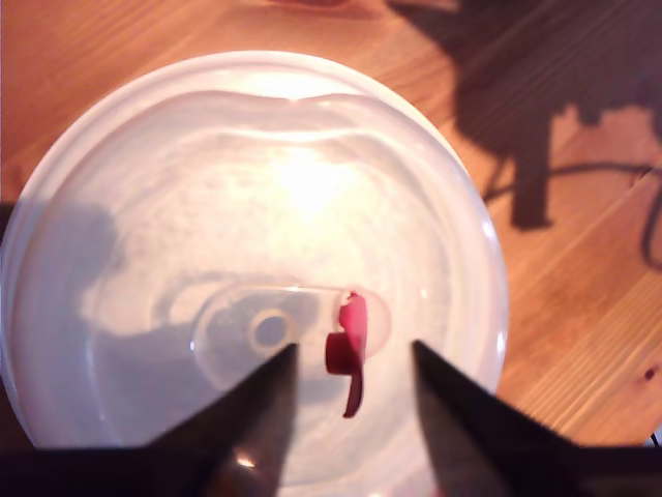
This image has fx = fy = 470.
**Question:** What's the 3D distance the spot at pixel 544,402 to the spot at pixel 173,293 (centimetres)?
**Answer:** 20.2 cm

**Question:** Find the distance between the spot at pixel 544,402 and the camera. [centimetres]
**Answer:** 25.8 cm

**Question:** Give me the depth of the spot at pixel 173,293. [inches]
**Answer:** 7.5 in

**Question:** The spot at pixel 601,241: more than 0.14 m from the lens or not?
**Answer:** yes

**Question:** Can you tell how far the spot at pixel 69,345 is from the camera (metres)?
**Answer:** 0.181 m

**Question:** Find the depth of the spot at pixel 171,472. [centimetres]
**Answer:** 6.1 cm

